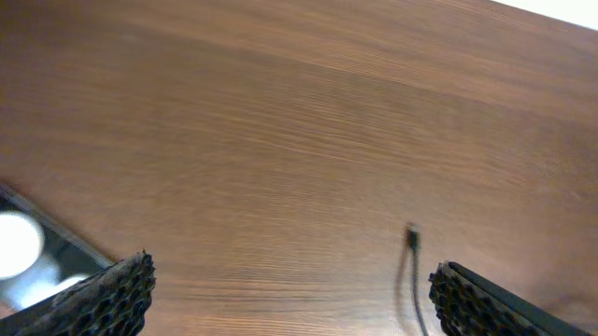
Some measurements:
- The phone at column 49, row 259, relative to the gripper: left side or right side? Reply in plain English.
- Relative to the end effector, the phone at column 49, row 259 falls on the left.
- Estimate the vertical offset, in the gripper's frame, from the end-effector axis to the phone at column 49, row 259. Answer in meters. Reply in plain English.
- The up/down offset of the phone at column 49, row 259 from the tool axis, in the gripper frame, is 0.120 m down.
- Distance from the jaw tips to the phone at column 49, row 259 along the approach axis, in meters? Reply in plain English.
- Depth-wise, along the approach, the phone at column 49, row 259 lies in front of the fingers by 0.135 m.
